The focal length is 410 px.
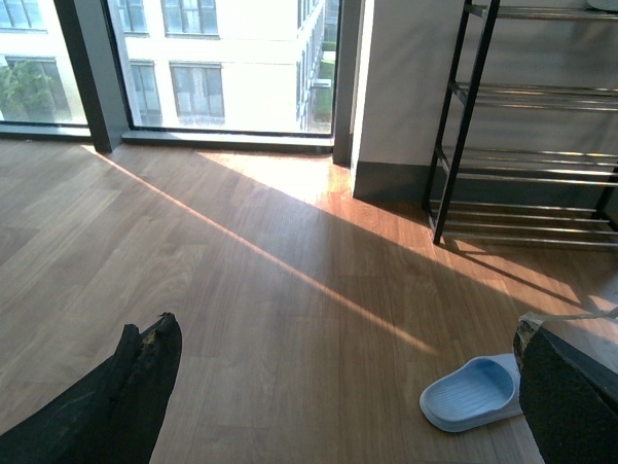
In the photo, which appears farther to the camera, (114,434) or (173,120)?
(173,120)

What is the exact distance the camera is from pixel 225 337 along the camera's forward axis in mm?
734

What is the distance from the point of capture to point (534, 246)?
101.1 centimetres

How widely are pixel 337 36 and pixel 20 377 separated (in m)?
1.26

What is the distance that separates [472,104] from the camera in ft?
2.65

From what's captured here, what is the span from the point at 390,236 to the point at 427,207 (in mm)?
211

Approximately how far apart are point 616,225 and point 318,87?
99.9 centimetres

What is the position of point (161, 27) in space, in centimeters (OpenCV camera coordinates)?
(-49.9, -69.5, 140.0)

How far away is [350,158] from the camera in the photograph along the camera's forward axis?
140.5 cm

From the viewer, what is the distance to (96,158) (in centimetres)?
140.7

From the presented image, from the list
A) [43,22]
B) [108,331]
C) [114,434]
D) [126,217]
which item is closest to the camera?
[114,434]

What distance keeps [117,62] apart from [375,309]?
4.176ft

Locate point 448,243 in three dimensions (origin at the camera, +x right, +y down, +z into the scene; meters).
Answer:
(0.345, 0.028, 1.013)

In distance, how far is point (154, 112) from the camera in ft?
5.10

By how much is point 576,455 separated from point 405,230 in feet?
3.28

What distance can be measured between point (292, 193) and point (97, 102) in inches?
30.21

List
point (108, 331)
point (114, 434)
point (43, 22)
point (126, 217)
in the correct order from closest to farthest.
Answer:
1. point (114, 434)
2. point (108, 331)
3. point (126, 217)
4. point (43, 22)

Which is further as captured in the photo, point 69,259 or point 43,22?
point 43,22

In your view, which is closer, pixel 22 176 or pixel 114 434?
pixel 114 434

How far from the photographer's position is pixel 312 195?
47.90 inches

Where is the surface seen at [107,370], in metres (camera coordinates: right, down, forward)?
(-0.037, 0.026, 0.075)

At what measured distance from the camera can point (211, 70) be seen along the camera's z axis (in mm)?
1458

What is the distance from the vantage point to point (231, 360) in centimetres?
69.5
